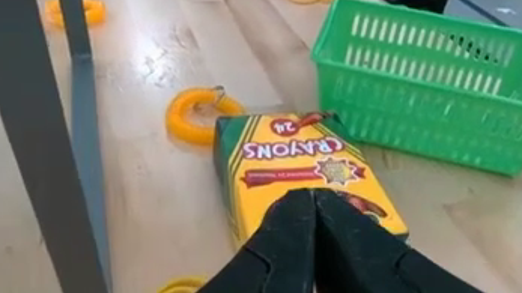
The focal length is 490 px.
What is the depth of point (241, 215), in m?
0.22
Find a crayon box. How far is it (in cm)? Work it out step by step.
Location: (301, 161)
Endpoints: (221, 179), (373, 172)
Span in pixels = sqrt((373 - 221)**2 + (179 - 172)**2) = 152 px
Physical span ~ 7.6 cm
Depth = focal length * physical span / span in pixels = 490 * 7.6 / 152 = 24.5 cm
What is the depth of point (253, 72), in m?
0.37
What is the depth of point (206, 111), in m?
0.32
